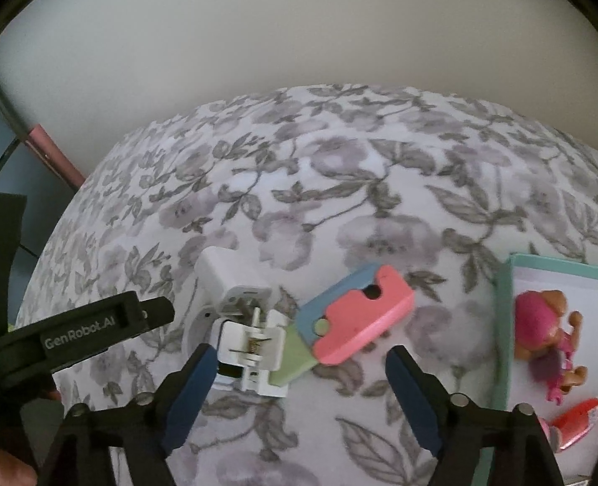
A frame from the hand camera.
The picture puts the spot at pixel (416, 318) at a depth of 0.149 m.
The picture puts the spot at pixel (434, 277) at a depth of 0.159 m.
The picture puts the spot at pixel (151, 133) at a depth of 0.498 m.
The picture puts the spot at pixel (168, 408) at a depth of 0.059 m.
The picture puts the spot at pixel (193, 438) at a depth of 0.137 m.
